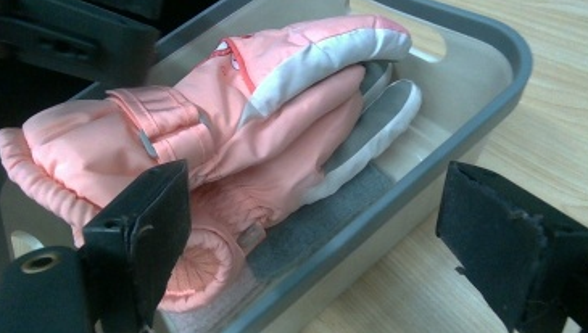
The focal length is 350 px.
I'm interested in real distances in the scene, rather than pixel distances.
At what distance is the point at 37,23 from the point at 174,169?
0.220 ft

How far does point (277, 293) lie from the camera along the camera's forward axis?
4.90 inches

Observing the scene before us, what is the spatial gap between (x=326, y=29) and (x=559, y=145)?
0.172 metres

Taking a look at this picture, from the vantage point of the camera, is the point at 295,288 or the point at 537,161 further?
the point at 537,161

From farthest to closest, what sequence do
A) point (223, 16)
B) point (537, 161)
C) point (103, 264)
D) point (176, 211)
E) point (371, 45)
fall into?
point (223, 16) → point (537, 161) → point (371, 45) → point (176, 211) → point (103, 264)

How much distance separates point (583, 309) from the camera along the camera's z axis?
64mm

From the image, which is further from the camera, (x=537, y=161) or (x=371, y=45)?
(x=537, y=161)

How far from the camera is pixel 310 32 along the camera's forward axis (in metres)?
0.169

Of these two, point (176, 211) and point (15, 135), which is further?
point (15, 135)

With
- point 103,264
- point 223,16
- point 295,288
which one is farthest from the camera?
point 223,16

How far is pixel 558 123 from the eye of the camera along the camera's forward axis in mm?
237

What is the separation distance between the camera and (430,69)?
0.734ft

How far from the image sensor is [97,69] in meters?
0.116

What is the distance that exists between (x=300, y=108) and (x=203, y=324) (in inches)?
5.28

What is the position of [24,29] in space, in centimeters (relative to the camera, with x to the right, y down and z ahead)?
(-8.1, -4.1, 10.1)

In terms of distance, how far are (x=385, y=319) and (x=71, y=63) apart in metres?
0.188

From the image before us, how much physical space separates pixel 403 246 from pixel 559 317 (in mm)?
145

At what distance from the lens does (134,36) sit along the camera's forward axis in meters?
0.113

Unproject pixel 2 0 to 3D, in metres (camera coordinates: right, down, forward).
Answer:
(-0.083, -0.047, 0.096)

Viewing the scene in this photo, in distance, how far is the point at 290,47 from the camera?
163mm

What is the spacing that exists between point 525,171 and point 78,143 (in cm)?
24.3

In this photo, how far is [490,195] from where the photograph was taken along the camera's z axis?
0.078 metres

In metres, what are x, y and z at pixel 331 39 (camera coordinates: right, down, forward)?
(0.017, -0.060, 0.166)
